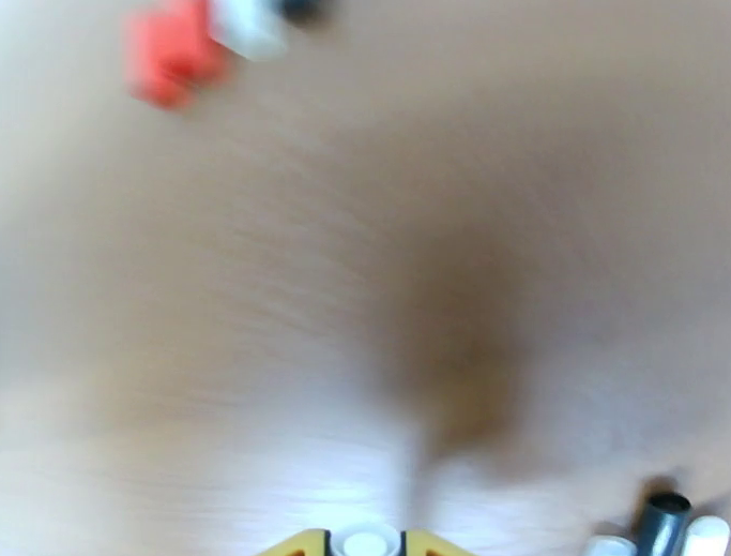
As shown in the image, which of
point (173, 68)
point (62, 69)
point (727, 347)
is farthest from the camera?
point (62, 69)

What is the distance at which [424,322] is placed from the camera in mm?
127

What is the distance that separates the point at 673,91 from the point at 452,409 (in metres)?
0.12

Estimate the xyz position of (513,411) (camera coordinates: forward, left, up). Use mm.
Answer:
(121, -42, -38)

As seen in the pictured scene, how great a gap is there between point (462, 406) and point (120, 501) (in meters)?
0.16

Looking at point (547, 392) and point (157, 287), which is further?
point (157, 287)

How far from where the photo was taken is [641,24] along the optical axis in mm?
107

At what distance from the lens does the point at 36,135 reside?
0.17m

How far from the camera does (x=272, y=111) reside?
5.46 inches

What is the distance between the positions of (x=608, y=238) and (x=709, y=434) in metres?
0.07

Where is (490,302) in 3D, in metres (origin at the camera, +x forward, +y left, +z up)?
(0.122, -0.035, -0.007)

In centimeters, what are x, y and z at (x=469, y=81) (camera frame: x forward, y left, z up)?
(12.3, -3.0, 5.9)

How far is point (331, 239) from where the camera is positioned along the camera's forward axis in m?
0.13

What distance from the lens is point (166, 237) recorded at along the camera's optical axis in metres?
0.15

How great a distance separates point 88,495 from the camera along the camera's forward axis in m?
0.17

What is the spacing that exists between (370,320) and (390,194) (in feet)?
0.12

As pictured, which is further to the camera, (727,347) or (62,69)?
(62,69)

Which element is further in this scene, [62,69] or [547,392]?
[62,69]

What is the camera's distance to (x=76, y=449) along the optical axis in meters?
0.17

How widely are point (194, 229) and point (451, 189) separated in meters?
0.09

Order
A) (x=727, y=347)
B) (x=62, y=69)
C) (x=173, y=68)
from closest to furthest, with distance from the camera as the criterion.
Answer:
(x=727, y=347)
(x=173, y=68)
(x=62, y=69)

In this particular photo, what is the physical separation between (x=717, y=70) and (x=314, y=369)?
171mm

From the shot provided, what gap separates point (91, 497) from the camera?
168 millimetres
